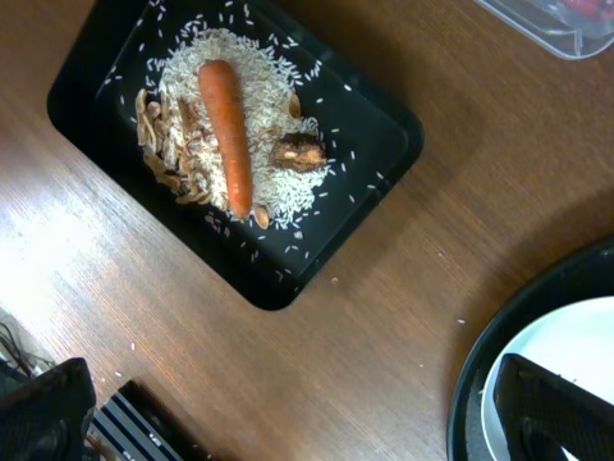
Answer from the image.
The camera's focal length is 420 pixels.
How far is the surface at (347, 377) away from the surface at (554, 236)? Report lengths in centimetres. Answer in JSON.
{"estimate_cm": 20.2}

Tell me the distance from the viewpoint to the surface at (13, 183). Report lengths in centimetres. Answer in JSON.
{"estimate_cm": 41.6}

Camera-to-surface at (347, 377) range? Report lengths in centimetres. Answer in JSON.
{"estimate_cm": 36.7}

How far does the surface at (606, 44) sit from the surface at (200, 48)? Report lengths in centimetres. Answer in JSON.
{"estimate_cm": 29.8}

